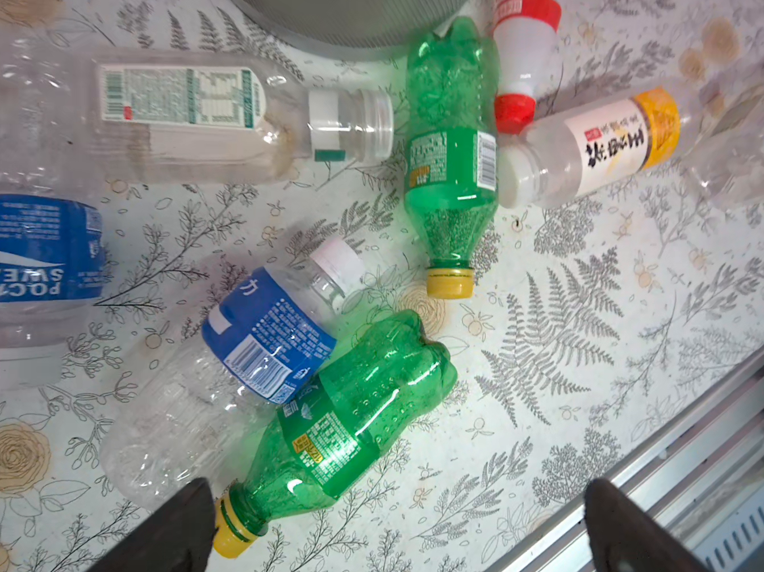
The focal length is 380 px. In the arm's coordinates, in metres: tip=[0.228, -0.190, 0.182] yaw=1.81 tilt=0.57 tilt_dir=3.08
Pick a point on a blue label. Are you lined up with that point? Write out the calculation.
Blue label: at (257, 354)
Spot straight below the gripper: (359, 399)
Error right in the image ~ -0.052 m
Error up in the image ~ 0.025 m
Image right, in the arm's axes = (cos(yaw), sin(yaw)) = (cos(1.81), sin(1.81)) = (-0.237, 0.972)
Image up, in the arm's axes = (-sin(yaw), cos(yaw)) = (-0.972, -0.237)
Move = error right * image right + error up * image up = -0.052 * (-0.237, 0.972) + 0.025 * (-0.972, -0.237) = (-0.012, -0.056) m
Goal = tip + move = (0.228, -0.190) + (-0.012, -0.056) = (0.216, -0.246) m
Distance to move = sqrt((-0.012)**2 + (-0.056)**2) = 0.057 m
Lined up (within 0.02 m)? 0.057 >= 0.02, so no
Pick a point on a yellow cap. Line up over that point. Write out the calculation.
Yellow cap: at (232, 538)
Spot straight below the gripper: (359, 399)
Error right in the image ~ -0.066 m
Error up in the image ~ -0.069 m
Image right, in the arm's axes = (cos(yaw), sin(yaw)) = (cos(1.81), sin(1.81)) = (-0.237, 0.972)
Image up, in the arm's axes = (-sin(yaw), cos(yaw)) = (-0.972, -0.237)
Move = error right * image right + error up * image up = -0.066 * (-0.237, 0.972) + (-0.069) * (-0.972, -0.237) = (0.083, -0.048) m
Goal = tip + move = (0.228, -0.190) + (0.083, -0.048) = (0.311, -0.238) m
Distance to move = sqrt(0.083**2 + (-0.048)**2) = 0.096 m
Already lined up (within 0.02 m)? 0.096 >= 0.02, so no
